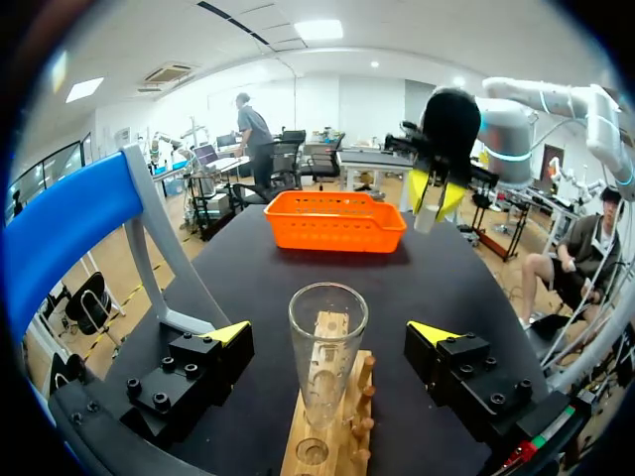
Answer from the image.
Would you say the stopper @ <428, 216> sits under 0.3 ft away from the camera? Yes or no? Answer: No
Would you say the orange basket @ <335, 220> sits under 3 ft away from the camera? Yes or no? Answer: Yes
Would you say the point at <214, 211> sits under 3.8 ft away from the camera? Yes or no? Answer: No
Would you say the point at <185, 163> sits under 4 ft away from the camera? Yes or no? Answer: No
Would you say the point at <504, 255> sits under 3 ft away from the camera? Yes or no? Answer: No
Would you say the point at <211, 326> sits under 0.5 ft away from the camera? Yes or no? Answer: No
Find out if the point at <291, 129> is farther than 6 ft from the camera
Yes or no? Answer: Yes
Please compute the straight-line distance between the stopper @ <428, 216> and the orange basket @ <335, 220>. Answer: About 0.8 ft
